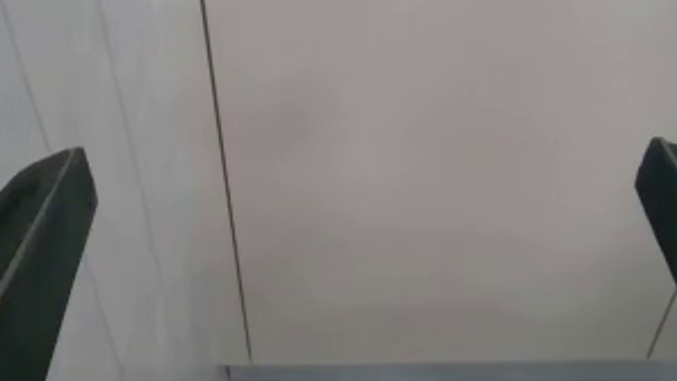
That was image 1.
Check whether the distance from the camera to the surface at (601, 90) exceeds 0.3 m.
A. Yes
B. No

A

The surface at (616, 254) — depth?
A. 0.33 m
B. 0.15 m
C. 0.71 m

C

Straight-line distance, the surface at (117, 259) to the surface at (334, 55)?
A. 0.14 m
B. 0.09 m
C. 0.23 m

C

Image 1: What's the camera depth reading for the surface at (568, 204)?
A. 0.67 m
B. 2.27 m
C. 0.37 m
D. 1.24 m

A

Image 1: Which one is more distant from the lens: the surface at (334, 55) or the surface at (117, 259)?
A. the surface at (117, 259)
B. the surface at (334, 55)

B

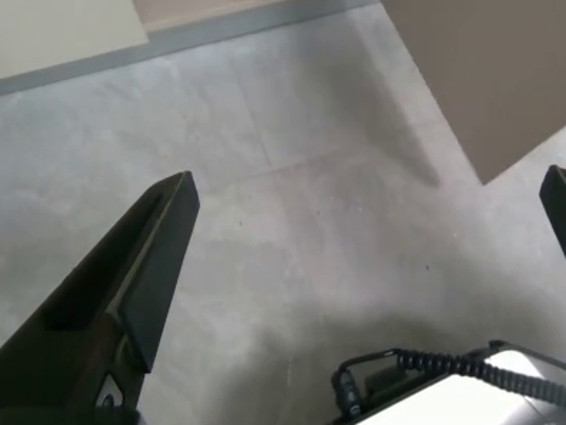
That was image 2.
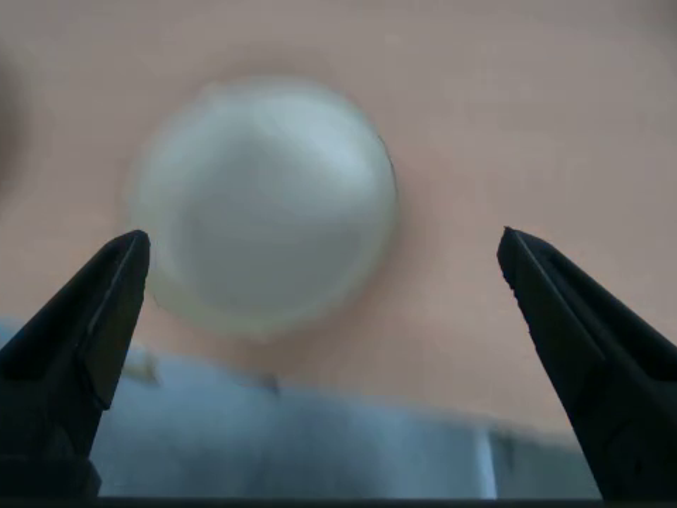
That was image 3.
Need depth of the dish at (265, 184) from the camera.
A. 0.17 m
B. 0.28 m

B

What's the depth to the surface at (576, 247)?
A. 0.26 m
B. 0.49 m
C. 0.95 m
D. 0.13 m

A

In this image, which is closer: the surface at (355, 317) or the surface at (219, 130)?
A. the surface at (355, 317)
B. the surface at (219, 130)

A

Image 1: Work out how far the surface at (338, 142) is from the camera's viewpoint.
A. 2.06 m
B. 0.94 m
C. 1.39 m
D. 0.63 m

D

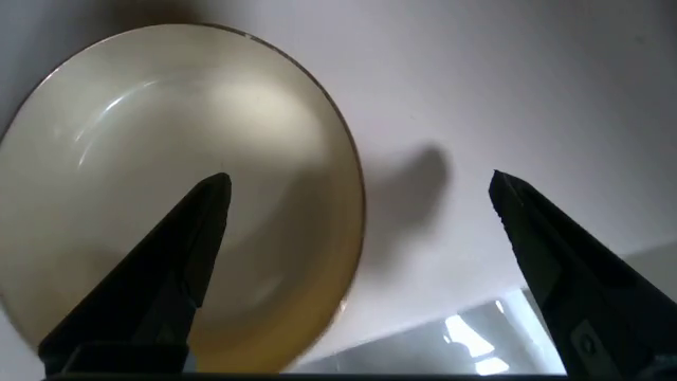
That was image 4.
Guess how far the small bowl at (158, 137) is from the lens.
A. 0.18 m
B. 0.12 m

A

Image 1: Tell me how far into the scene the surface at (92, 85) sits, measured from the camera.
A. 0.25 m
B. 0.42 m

B

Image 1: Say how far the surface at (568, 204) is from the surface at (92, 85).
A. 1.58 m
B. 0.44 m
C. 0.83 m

B

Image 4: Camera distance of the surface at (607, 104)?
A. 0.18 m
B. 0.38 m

A

